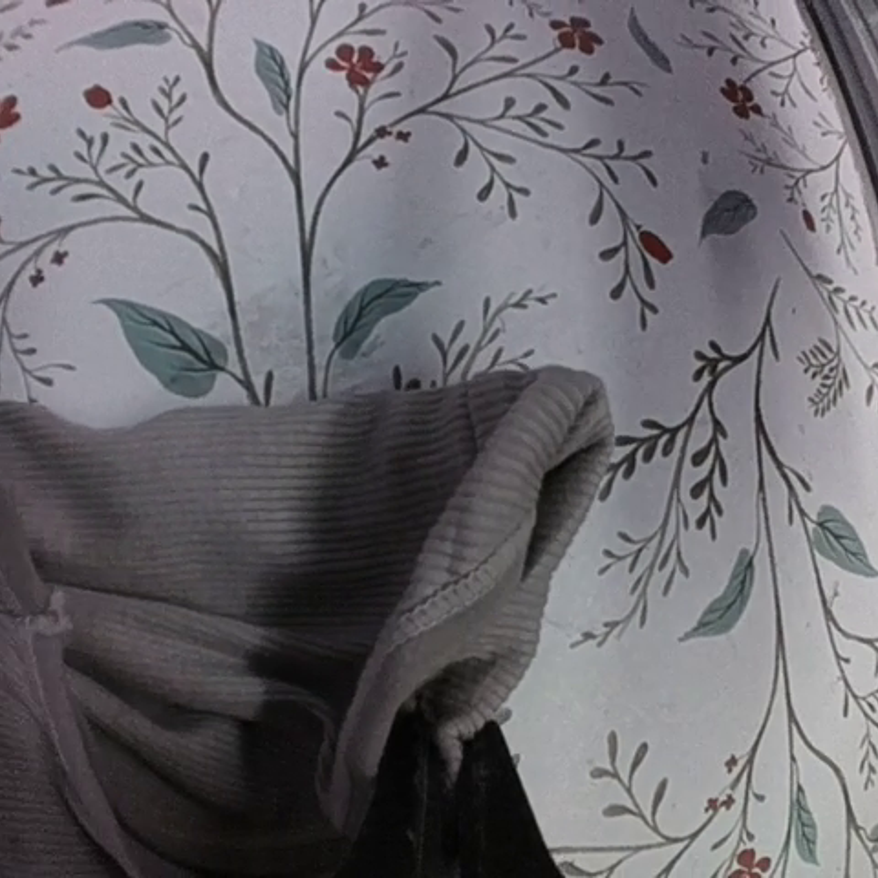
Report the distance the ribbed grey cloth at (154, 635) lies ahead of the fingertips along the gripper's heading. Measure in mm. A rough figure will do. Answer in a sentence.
The along-axis distance from the fingertips to the ribbed grey cloth at (154, 635) works out to 7 mm.
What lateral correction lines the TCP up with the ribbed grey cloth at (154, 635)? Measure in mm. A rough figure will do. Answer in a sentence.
Lining my fingers up with the ribbed grey cloth at (154, 635) takes a sideways move of 50 mm left.
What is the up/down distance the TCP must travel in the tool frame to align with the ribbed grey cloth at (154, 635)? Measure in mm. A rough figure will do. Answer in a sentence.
Viewed through the wrist-mounted camera, the ribbed grey cloth at (154, 635) is displaced vertically from the gripper's boresight by 16 mm up.
